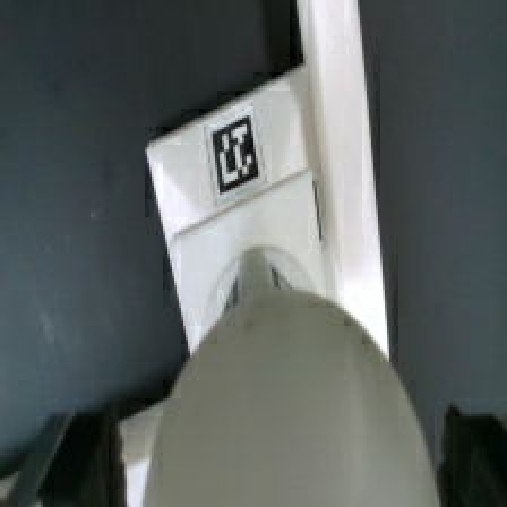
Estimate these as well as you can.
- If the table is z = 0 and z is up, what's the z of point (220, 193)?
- Its height is 23 millimeters.
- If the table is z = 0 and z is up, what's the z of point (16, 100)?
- It's 0 millimeters up.
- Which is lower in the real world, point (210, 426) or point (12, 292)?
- Point (12, 292) is lower.
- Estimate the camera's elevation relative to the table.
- It's 196 millimeters up.
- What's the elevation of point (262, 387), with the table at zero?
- Its height is 139 millimeters.
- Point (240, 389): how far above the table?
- Its height is 139 millimeters.
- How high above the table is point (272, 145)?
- Its height is 19 millimeters.
